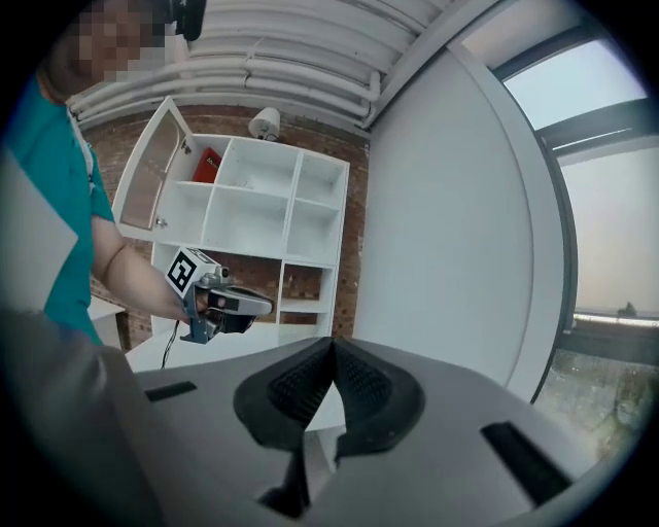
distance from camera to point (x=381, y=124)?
44.0 inches
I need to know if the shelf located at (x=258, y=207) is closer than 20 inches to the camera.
No
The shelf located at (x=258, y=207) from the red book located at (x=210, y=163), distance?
16.4 inches
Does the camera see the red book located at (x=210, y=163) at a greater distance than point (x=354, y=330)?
No
